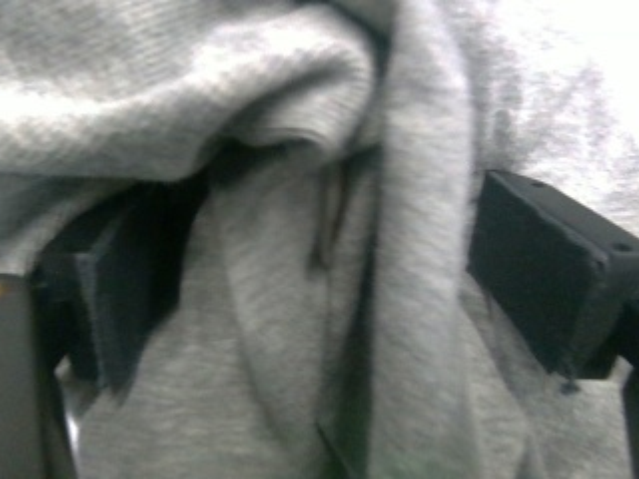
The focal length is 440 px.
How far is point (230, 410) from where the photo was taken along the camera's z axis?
0.069 metres

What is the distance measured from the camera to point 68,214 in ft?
0.212

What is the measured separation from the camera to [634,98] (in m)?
0.201

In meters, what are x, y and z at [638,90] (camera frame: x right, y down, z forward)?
(0.144, -0.068, 0.204)

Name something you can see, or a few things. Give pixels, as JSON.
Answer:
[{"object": "cloth", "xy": [292, 300]}]

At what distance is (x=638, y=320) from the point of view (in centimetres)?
6.6

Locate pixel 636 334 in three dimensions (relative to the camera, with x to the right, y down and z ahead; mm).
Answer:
(47, 14, 66)

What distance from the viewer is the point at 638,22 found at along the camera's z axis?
219 mm

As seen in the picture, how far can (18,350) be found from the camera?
0.048m

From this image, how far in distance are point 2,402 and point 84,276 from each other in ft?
0.060

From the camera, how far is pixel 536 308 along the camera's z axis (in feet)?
0.247

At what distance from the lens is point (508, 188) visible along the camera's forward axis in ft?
0.260
